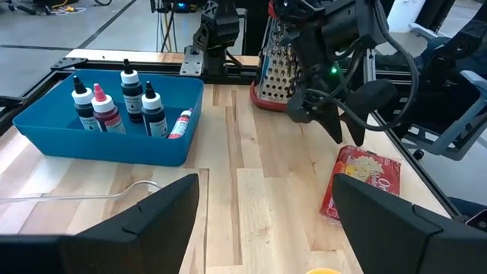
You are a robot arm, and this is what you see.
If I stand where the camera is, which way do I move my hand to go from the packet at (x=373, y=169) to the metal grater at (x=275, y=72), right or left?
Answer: left
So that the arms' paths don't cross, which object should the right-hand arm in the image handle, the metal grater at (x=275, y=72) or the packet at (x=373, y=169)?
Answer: the packet
